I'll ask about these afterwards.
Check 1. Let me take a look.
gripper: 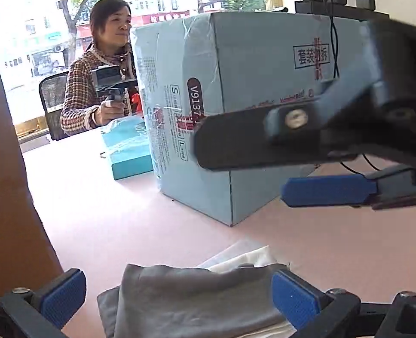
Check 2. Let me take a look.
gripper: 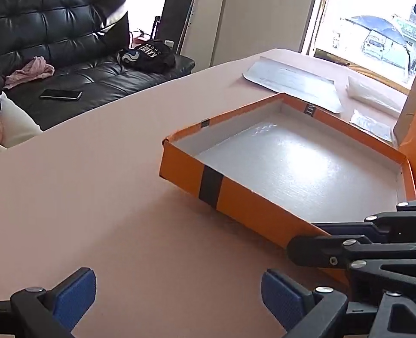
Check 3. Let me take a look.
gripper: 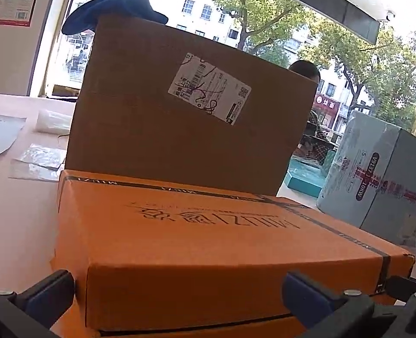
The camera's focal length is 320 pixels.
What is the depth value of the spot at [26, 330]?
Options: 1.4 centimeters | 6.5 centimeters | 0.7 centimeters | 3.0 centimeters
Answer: 6.5 centimeters
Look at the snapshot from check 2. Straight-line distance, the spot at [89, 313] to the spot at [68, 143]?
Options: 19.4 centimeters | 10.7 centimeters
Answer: 19.4 centimeters
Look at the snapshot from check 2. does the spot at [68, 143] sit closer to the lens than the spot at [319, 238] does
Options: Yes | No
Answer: No
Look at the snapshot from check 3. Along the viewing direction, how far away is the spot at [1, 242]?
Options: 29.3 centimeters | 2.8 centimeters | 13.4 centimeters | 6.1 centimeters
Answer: 29.3 centimeters
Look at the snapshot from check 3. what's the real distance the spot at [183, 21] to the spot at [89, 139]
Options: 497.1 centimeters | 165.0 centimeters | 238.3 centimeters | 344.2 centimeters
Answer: 344.2 centimeters
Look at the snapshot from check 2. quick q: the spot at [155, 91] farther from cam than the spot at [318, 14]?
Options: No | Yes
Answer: No
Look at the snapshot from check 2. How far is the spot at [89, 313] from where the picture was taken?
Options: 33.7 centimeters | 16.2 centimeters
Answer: 16.2 centimeters
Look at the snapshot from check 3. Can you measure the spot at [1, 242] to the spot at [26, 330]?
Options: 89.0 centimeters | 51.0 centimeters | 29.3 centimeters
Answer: 29.3 centimeters
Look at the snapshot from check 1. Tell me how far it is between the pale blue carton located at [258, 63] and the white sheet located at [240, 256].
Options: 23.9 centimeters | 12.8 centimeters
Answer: 23.9 centimeters
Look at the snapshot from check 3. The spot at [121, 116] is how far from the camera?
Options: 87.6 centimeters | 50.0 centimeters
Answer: 50.0 centimeters
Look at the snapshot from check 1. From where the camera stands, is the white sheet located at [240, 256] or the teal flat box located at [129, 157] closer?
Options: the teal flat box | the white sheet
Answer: the white sheet
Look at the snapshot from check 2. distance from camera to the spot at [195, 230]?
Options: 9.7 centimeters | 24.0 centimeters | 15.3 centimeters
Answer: 24.0 centimeters
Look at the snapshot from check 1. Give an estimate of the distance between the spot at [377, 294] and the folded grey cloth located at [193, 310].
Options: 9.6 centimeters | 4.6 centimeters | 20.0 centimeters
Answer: 20.0 centimeters
